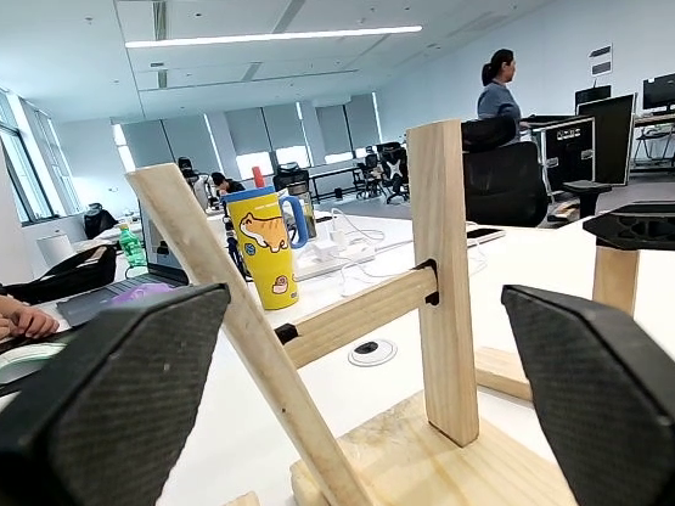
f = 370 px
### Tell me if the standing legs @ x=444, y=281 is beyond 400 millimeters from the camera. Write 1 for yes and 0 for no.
0

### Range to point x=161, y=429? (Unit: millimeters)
68 millimeters

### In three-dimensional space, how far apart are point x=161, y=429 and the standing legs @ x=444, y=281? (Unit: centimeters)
19.6 centimeters

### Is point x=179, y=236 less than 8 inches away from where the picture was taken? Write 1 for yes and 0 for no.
1

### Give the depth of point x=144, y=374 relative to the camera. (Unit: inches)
2.6 inches

